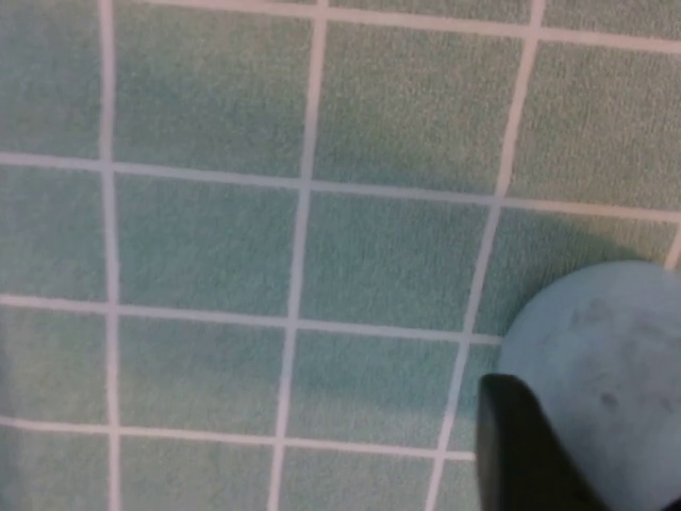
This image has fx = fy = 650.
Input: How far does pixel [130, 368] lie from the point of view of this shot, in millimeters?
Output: 227
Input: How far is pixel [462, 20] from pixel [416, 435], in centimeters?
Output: 14.2
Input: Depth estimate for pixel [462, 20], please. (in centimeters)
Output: 18.4
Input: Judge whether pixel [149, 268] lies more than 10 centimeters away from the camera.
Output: Yes
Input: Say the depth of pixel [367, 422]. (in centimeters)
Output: 23.5
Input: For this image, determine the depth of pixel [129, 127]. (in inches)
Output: 7.8
